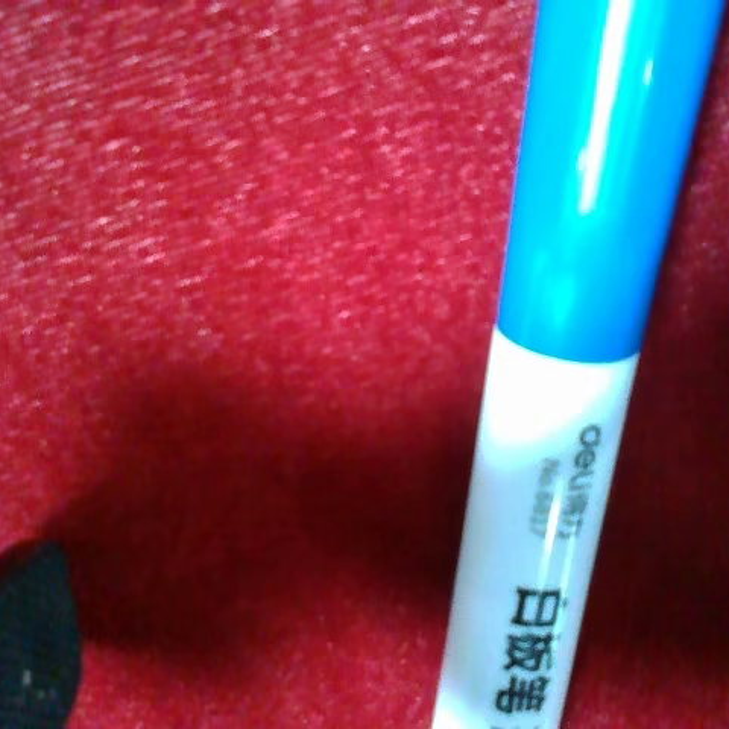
<question>The pen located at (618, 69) — how much sideways and how much up or down to line up? Give it in cm. Roughly is fine.</question>
<answer>1 cm right; 7 cm up</answer>
